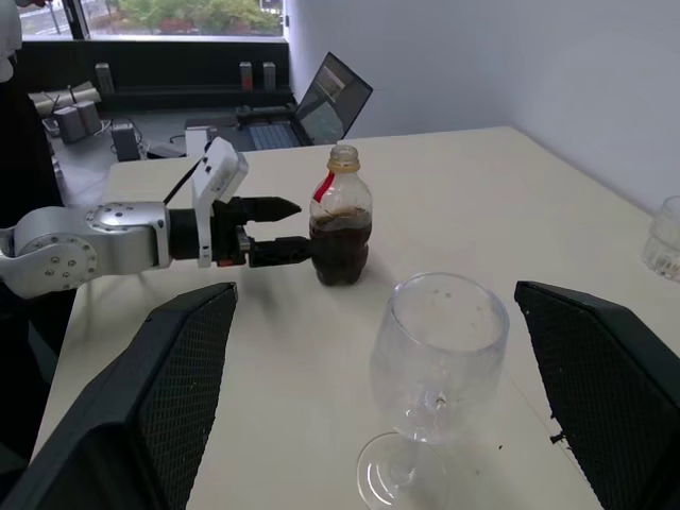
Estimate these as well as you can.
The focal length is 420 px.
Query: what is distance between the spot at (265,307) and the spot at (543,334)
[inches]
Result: 14.6 inches
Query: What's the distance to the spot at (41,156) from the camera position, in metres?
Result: 0.789 metres
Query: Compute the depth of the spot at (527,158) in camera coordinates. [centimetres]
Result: 73.7 centimetres
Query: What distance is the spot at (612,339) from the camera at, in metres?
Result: 0.070 metres
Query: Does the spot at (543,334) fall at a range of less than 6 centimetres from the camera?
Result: nope
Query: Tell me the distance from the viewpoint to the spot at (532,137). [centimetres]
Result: 79.2 centimetres
